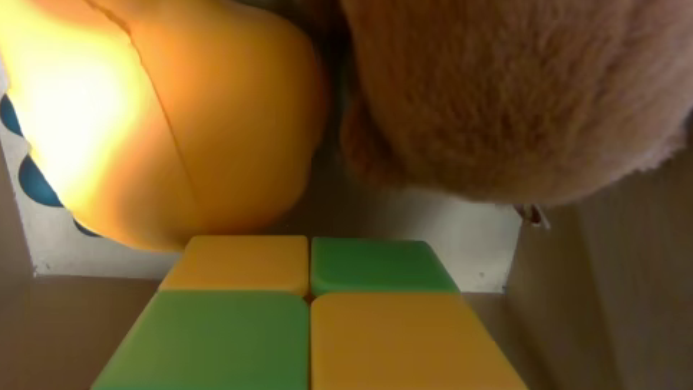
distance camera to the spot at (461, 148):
7 cm
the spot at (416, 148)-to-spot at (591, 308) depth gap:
5 cm
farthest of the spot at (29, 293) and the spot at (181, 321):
The spot at (29, 293)
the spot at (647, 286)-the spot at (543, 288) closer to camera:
The spot at (647, 286)
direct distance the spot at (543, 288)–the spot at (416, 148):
10 cm
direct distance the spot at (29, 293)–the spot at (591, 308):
18 cm
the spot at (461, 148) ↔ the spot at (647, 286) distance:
6 cm
